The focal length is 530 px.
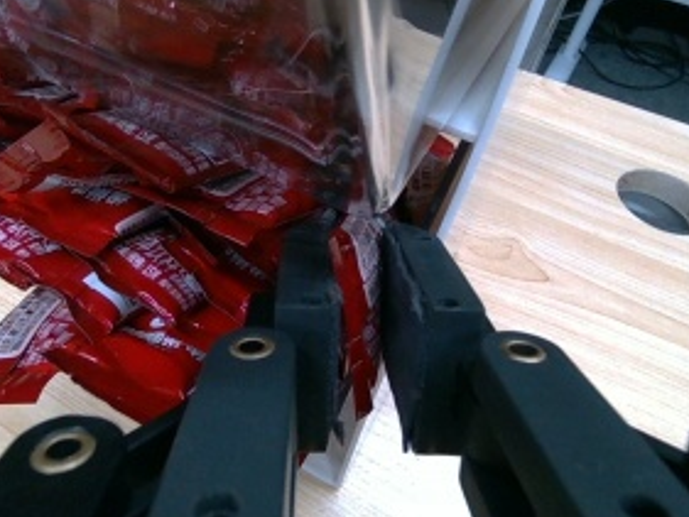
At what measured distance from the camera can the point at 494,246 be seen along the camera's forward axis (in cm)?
26.1

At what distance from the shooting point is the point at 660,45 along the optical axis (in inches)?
69.85

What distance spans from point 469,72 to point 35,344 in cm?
10.0

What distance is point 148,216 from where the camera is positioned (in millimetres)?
115

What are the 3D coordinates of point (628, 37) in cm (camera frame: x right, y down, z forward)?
(93.3, -72.8, 178.9)

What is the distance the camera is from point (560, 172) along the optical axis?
0.302 m

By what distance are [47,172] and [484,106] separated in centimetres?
8.4

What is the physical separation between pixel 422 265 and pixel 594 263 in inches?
8.03

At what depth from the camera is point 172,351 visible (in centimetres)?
10.6

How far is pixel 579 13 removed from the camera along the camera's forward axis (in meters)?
1.504

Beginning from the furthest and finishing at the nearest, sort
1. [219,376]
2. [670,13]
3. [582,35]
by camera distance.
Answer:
[670,13], [582,35], [219,376]

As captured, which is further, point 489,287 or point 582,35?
point 582,35

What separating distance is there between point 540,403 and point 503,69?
6.0cm

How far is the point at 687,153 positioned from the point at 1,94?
35.6 cm

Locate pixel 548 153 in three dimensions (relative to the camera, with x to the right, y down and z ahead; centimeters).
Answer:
(11.6, -6.1, 31.2)

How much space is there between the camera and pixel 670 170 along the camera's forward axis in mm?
314

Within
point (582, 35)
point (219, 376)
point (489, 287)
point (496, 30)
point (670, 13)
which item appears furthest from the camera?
point (670, 13)

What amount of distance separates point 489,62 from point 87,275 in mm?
92

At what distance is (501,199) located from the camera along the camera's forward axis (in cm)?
28.3

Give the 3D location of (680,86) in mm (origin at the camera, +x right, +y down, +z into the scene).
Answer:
(996, -512, 1628)

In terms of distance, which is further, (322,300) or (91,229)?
(91,229)

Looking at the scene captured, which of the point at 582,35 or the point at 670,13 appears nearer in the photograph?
the point at 582,35

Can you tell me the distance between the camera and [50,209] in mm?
109
